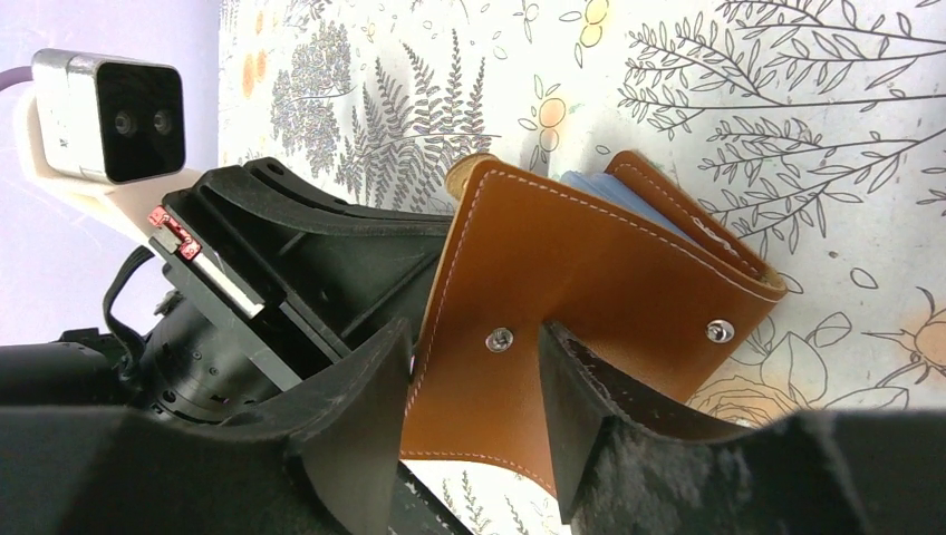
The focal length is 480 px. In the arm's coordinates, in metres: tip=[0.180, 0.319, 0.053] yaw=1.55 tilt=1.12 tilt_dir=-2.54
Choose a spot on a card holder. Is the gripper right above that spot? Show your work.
Card holder: at (662, 294)
Spot straight below the gripper: (474, 332)
Gap right in the picture ≈ 0.047 m
Gap up in the picture ≈ 0.014 m
Picture right, in the arm's axes = (cos(yaw), sin(yaw)) = (cos(1.55), sin(1.55)) = (0.021, 1.000)
Picture up, in the arm's axes = (-sin(yaw), cos(yaw)) = (-1.000, 0.021)
Move = gap right × picture right + gap up × picture up = 0.047 × (0.021, 1.000) + 0.014 × (-1.000, 0.021) = (-0.013, 0.047) m
Target = tip + move = (0.180, 0.319) + (-0.013, 0.047) = (0.167, 0.366) m
Length of the move = √((-0.013)² + 0.047²) = 0.049 m
Lined up (within 0.02 m)? 0.049 ≥ 0.02, so no
